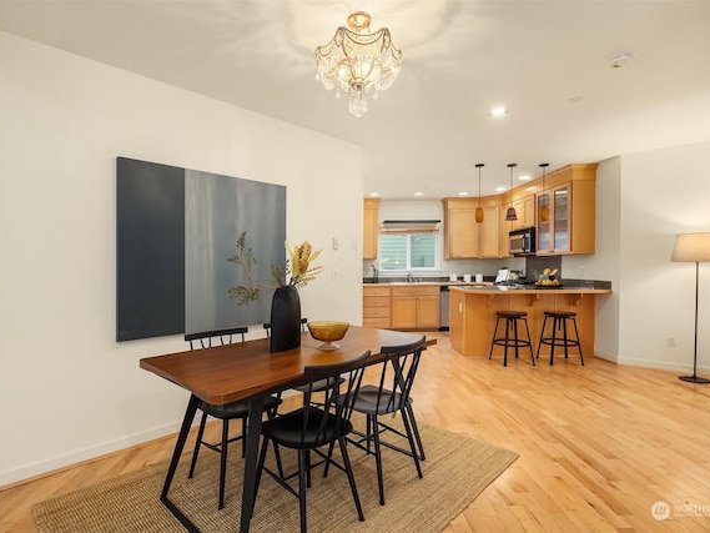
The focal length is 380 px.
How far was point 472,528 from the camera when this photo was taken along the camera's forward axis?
70.7 inches

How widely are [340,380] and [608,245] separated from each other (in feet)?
14.8

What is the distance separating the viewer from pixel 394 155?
4.49 m

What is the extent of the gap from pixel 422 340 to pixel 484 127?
241cm

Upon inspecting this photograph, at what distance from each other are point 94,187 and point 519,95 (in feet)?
9.97

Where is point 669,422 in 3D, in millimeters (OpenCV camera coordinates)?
(2393, 1189, 3001)

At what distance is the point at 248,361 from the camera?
185 cm

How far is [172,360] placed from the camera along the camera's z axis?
189 centimetres

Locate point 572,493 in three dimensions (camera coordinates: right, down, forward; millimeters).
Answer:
(1149, 1204, 2072)

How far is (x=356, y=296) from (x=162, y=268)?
79.8 inches

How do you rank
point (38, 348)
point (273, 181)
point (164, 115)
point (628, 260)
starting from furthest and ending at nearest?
point (628, 260) → point (273, 181) → point (164, 115) → point (38, 348)

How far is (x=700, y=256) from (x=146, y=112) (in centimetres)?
515

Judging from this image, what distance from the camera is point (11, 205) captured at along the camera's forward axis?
2.07m

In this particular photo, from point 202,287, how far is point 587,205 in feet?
15.6

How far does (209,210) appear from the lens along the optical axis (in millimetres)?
2866

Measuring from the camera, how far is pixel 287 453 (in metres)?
2.46

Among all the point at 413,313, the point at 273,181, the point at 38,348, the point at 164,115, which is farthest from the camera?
the point at 413,313

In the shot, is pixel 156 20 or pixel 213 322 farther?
pixel 213 322

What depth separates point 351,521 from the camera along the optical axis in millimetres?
1816

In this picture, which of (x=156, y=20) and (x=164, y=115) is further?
(x=164, y=115)

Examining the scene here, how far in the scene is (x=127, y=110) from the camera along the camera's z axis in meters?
2.51

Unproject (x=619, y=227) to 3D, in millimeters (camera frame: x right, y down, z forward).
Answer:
(3133, -458, 4653)
